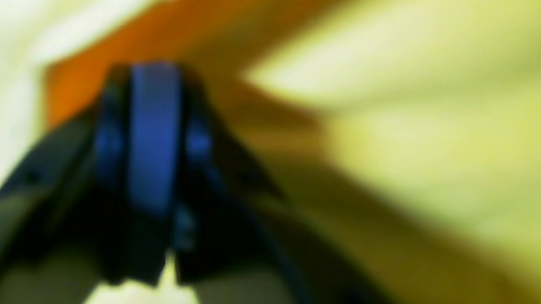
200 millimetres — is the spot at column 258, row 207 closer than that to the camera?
Yes.

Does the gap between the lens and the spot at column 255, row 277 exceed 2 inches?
Yes.

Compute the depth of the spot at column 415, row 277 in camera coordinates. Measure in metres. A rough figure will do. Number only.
0.10

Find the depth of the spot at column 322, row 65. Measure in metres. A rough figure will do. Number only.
0.10

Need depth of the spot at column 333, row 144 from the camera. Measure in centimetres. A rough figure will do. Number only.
11

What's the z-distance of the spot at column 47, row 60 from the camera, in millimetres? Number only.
140

